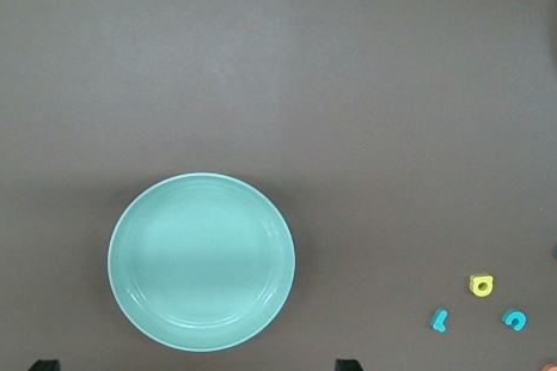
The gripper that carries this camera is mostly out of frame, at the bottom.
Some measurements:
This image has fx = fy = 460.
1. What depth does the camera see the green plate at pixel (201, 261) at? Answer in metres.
0.513 meters
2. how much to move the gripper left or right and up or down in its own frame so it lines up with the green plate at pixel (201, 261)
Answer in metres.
left by 0.020 meters and down by 0.042 meters
